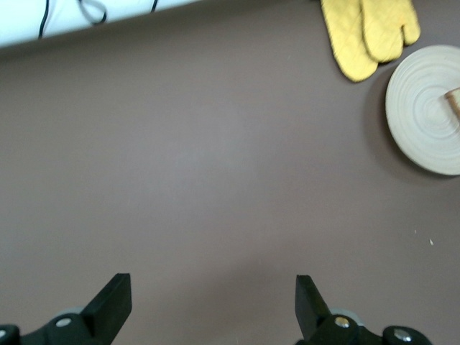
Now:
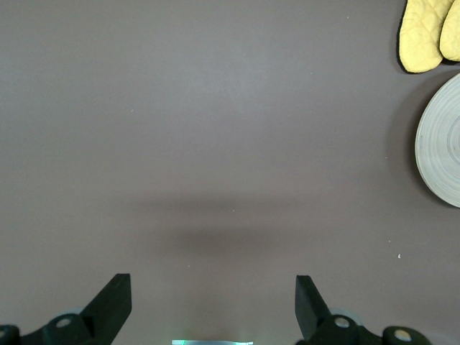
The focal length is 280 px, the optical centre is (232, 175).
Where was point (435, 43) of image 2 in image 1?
[365, 53]
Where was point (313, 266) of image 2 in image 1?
[359, 286]
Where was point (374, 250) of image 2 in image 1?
[407, 245]
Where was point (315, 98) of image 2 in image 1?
[291, 129]
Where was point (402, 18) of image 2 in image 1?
[331, 44]
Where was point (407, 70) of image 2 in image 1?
[354, 80]
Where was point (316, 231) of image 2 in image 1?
[346, 249]
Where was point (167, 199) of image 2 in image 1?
[191, 276]
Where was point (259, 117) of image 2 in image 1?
[249, 164]
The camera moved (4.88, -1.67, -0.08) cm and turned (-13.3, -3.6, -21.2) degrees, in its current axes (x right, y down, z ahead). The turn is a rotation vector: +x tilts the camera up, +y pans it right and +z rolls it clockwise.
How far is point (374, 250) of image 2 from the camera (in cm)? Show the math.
Match in image 1: (407, 245)
Lens distortion: small
Corrected for the turn = (407, 245) rotated by (13.3, 3.6, 21.2) degrees = (396, 241)
Disparity in x = 396 - 374 = 22 px
Pixels from centre = 396 - 232 = 164 px
Depth = (focal length × move right - pixels from centre × move ahead) / disparity = (280 × 4.88 - 164 × (-0.08)) / 22 = (1366.4 - (-13.12)) / 22 = 1379.52 / 22 = 62.7 cm
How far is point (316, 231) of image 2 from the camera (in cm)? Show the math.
Match in image 1: (346, 249)
Lens distortion: small
Corrected for the turn = (346, 249) rotated by (13.3, 3.6, 21.2) degrees = (338, 223)
Disparity in x = 338 - 316 = 22 px
Pixels from centre = 338 - 232 = 106 px
Depth = (focal length × move right - pixels from centre × move ahead) / disparity = (280 × 4.88 - 106 × (-0.08)) / 22 = (1366.4 - (-8.48)) / 22 = 1374.88 / 22 = 62.5 cm
